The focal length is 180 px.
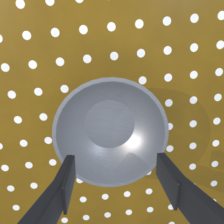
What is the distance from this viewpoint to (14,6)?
5.60 inches

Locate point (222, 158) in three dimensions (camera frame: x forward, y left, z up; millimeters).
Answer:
(187, -115, -49)

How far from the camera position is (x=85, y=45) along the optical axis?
0.153 metres

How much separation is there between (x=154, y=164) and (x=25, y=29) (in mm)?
155

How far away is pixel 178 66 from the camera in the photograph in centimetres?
16.1

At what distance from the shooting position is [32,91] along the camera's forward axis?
15.9 centimetres

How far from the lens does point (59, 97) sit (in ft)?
0.532

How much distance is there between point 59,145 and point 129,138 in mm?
66

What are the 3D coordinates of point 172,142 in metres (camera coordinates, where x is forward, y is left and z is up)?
(0.179, -0.061, -0.030)

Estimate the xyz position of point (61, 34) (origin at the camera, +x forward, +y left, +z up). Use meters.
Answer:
(0.149, 0.043, 0.065)

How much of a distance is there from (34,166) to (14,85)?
8.1 cm

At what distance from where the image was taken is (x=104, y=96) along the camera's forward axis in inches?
6.19

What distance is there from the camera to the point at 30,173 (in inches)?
7.05

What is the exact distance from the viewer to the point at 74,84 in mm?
160

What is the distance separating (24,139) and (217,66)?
19.2cm

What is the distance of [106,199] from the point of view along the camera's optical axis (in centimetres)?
19.2

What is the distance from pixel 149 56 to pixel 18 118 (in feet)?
0.431
